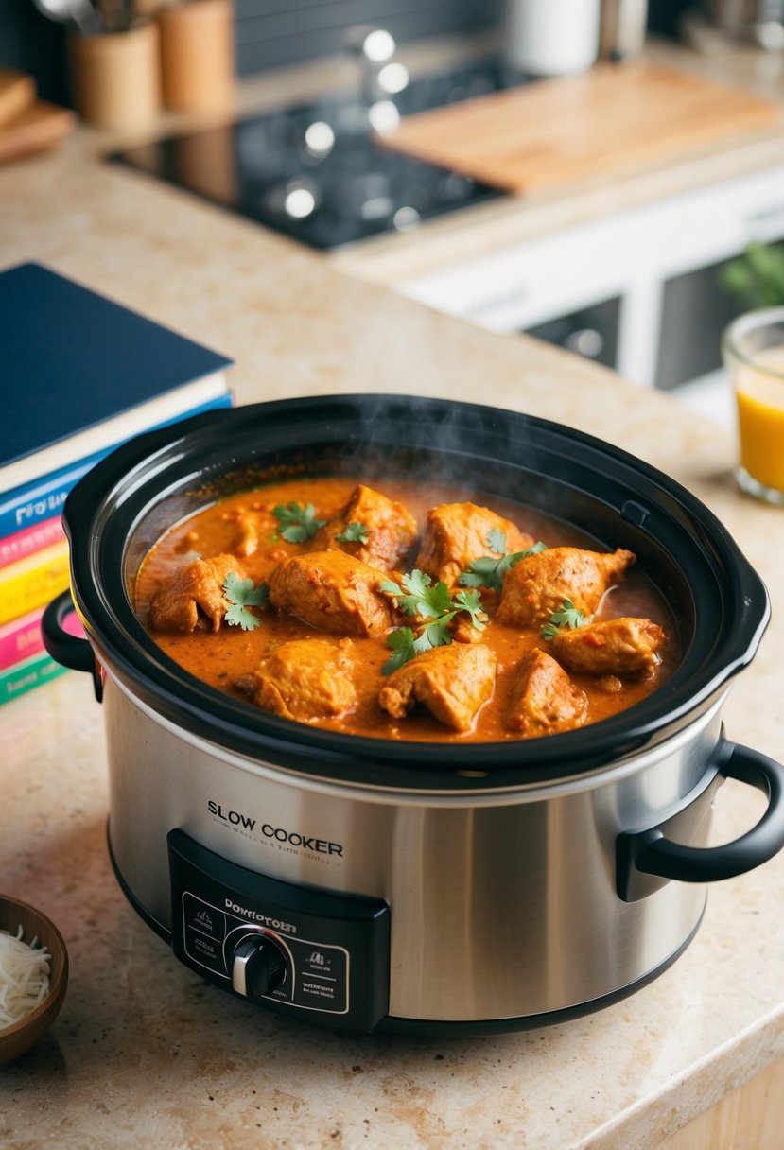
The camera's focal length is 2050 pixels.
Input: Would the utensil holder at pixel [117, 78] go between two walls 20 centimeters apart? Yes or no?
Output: Yes
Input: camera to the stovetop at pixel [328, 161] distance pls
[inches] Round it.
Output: Its depth is about 93 inches.
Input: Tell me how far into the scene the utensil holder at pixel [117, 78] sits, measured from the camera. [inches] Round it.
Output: It's roughly 93 inches from the lens.
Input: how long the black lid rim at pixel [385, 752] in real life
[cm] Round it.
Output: Best guess, 34 centimeters.
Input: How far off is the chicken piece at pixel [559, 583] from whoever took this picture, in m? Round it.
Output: Approximately 1.14 meters.
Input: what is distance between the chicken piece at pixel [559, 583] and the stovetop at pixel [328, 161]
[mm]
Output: ~1320 millimeters
